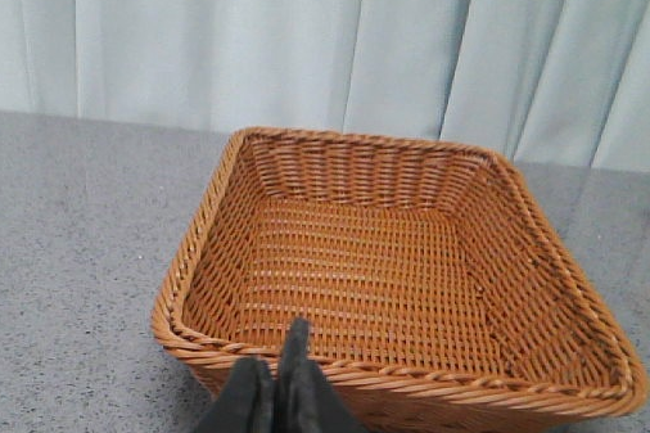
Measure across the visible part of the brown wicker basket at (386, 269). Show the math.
Actual span ~ 24.4 cm
Edge pixels: (171, 262), (607, 307)
Span in pixels = sqrt((607 - 171)**2 + (307 - 262)**2) = 438 px
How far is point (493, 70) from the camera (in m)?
0.704
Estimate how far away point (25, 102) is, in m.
0.746
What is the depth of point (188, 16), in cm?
69.4
